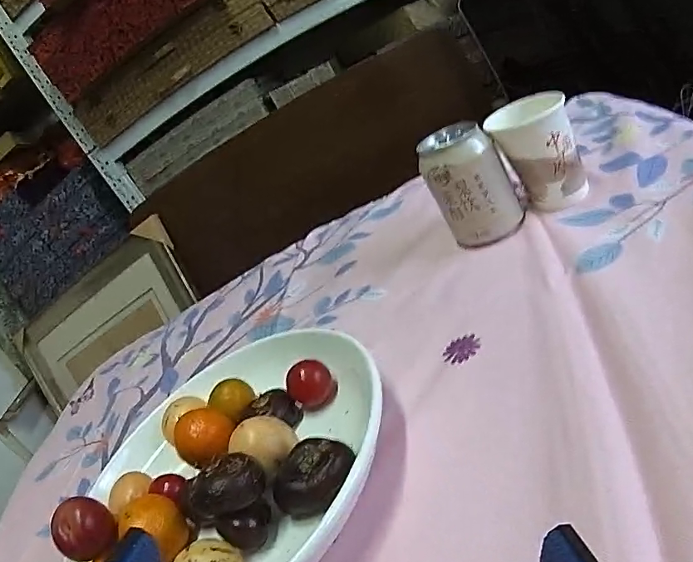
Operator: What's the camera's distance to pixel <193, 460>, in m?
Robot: 0.30 meters
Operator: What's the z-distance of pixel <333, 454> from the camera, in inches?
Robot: 9 inches
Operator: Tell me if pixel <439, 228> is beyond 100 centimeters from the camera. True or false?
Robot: False
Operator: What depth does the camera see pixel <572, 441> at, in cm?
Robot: 21 centimeters
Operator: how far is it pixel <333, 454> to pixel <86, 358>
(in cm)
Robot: 133 centimeters
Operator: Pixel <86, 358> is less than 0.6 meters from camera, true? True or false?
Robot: False
